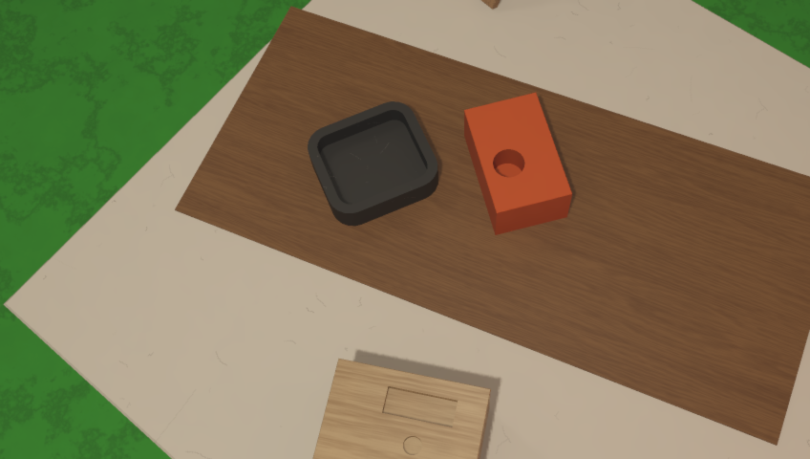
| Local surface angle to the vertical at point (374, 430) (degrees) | 90 |
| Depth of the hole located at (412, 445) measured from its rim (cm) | 0.4 |
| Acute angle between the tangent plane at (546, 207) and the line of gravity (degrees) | 0 |
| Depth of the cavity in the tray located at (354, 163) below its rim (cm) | 1.7 |
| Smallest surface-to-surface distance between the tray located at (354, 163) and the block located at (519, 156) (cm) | 3.3 |
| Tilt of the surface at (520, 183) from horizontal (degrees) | 0 |
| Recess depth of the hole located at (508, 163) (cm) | 2.5 |
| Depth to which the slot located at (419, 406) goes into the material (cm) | 0.5 |
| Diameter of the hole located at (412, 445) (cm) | 1.4 |
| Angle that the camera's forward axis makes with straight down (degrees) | 24 |
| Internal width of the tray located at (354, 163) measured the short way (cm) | 7.2 |
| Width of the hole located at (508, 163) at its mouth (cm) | 2.6 |
